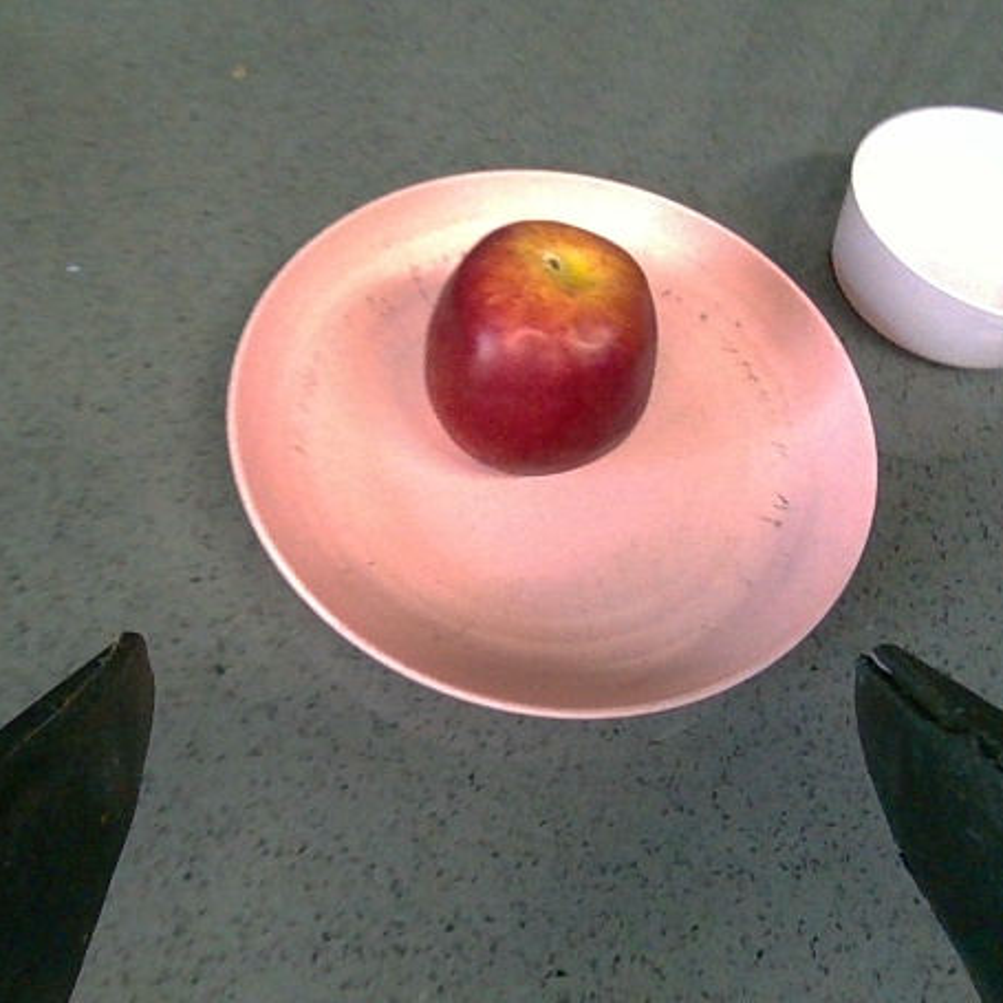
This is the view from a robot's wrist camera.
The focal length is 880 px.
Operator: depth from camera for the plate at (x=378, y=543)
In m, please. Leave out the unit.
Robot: 0.303
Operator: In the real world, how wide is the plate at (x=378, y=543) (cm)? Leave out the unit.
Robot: 22.0
